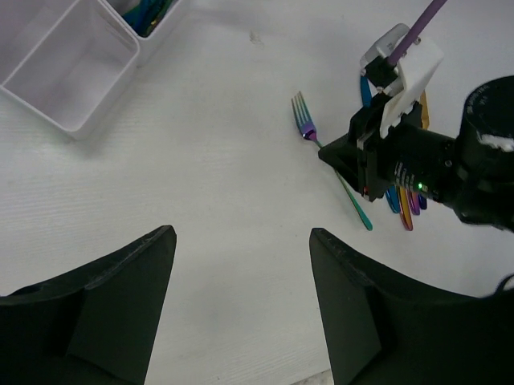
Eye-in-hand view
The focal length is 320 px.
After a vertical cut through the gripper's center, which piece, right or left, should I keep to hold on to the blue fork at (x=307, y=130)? right
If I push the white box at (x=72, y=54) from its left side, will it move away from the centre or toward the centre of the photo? toward the centre
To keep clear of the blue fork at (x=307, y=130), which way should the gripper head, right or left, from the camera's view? left
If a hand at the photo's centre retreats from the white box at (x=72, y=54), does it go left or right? right
